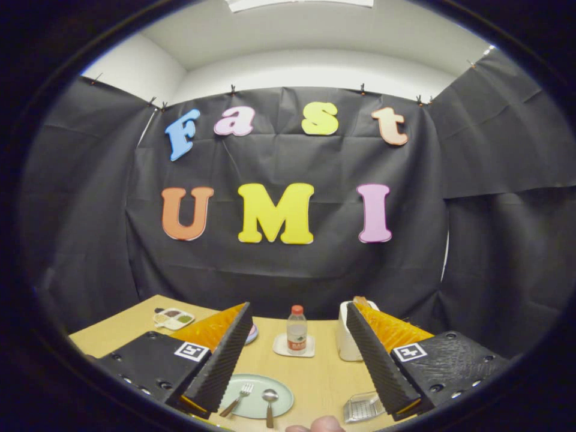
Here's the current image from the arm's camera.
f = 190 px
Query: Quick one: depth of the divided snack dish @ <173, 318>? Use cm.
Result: 57.3 cm
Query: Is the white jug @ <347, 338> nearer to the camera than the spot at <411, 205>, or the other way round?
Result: the white jug @ <347, 338>
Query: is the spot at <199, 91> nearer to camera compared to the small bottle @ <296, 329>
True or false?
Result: false
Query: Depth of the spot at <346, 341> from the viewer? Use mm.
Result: 398 mm
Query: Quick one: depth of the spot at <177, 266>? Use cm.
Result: 87.2 cm
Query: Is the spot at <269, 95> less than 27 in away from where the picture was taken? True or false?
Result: false
